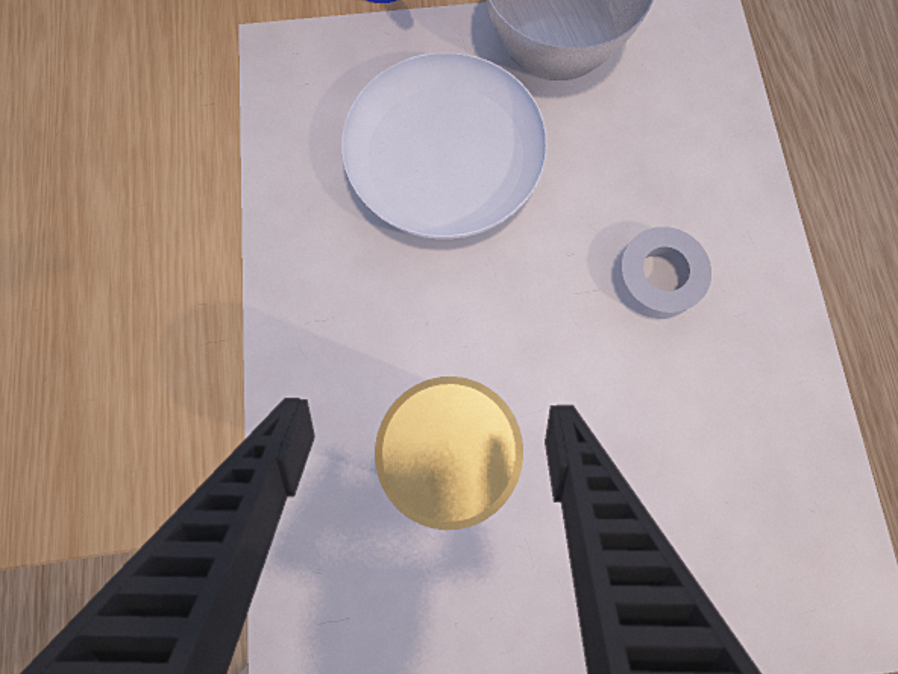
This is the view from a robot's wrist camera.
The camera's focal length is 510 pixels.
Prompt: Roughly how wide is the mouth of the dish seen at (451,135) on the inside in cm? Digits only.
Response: 14.4

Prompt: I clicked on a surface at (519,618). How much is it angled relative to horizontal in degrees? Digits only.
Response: 0

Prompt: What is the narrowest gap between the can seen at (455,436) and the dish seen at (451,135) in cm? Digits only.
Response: 10.5

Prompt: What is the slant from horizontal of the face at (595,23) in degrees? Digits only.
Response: 0

